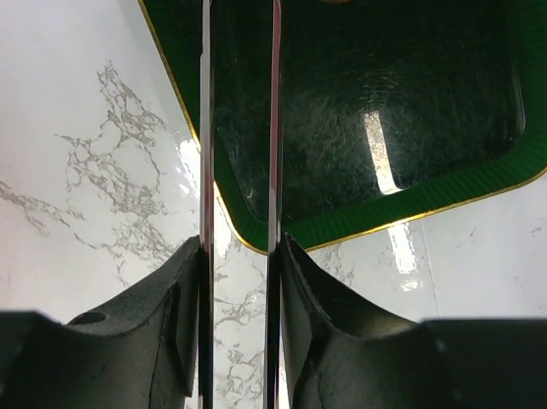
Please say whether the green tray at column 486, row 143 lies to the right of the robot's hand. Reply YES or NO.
YES
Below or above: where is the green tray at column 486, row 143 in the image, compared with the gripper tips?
above
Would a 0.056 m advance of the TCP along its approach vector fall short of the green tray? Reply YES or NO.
YES
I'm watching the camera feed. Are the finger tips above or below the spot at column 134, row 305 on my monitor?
above
